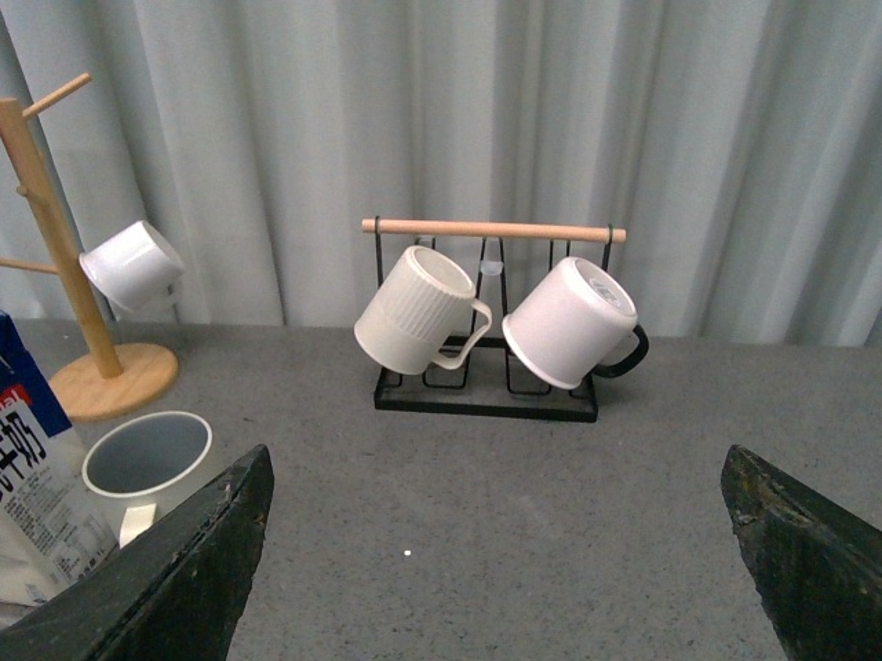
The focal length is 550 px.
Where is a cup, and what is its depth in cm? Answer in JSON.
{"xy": [427, 295], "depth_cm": 47.2}
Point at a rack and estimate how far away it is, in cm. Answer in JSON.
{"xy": [466, 391], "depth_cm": 58.3}
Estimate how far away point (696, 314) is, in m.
0.686
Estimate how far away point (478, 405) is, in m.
0.554
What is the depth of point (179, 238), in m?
0.666
